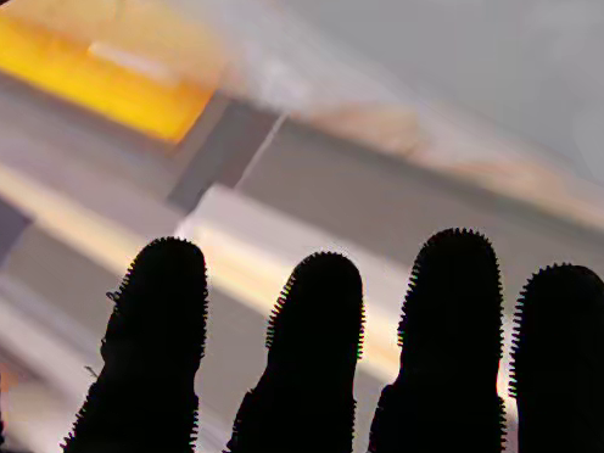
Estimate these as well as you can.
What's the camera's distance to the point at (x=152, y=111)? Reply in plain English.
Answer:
The point at (x=152, y=111) appears at a camera distance of 60 cm.
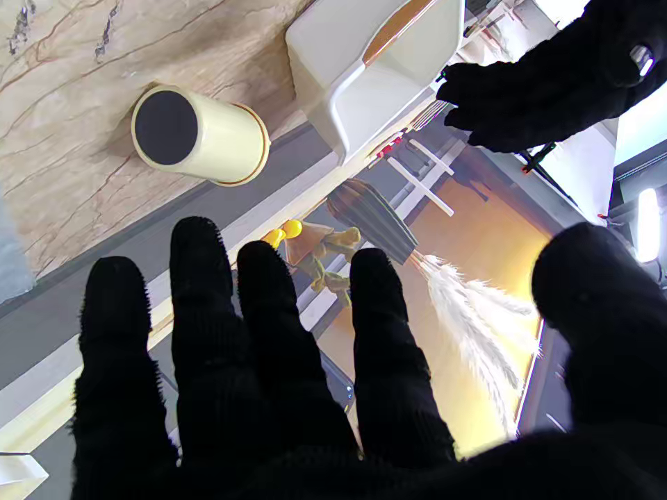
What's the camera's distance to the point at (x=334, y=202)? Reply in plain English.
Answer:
The point at (x=334, y=202) appears at a camera distance of 71 cm.
